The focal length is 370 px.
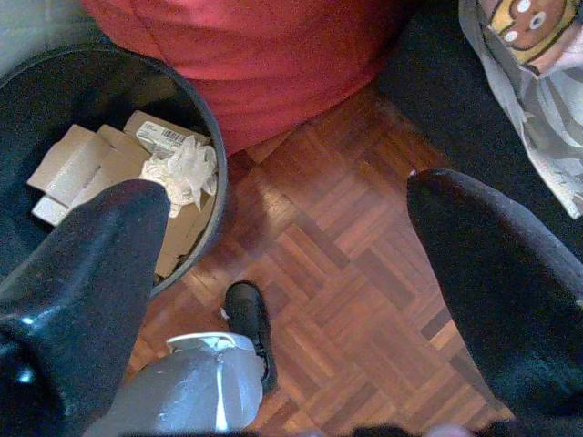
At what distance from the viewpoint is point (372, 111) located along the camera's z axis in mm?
658

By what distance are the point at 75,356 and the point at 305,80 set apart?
52.4 centimetres

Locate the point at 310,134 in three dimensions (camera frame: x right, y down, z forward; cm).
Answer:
(3.2, -14.5, 66.3)

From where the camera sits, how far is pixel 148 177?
52.4cm

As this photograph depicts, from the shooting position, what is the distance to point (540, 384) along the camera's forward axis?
0.200 feet

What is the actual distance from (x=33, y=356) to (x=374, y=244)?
0.624m

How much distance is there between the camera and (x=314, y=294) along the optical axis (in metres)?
0.646

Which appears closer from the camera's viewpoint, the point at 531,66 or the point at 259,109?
the point at 531,66

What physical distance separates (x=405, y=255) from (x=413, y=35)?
1.156 feet

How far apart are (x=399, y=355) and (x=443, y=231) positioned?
0.616 meters

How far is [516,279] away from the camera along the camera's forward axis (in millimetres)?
64

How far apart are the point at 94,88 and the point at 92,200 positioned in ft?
1.552

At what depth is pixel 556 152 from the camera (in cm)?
42.5

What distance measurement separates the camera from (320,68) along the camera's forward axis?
21.05 inches

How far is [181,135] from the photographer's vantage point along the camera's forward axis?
0.514m

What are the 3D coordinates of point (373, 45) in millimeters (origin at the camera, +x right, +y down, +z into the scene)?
(130, -272, 587)

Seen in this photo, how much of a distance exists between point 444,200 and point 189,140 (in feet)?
1.504

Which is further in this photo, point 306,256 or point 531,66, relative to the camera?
point 306,256

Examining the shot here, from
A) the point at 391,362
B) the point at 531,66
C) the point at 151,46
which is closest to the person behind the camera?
the point at 531,66

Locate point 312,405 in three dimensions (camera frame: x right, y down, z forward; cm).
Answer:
(3.5, 33.1, 63.3)

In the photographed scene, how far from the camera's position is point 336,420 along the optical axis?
0.630 metres

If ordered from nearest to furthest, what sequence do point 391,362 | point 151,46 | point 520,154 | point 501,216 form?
point 501,216 → point 151,46 → point 520,154 → point 391,362
